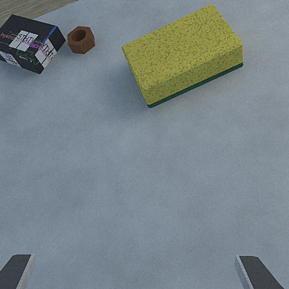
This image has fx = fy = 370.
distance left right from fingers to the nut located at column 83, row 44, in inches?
It comes to 2.6 inches left.
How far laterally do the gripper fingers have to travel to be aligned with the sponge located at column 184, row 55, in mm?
Just about 52 millimeters right.
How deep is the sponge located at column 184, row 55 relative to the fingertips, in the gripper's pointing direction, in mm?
298 millimeters.
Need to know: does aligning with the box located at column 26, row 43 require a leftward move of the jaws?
Yes
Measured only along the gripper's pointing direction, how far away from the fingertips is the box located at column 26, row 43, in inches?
Something like 15.7 inches.
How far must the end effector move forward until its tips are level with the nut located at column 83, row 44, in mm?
Still 388 millimeters.
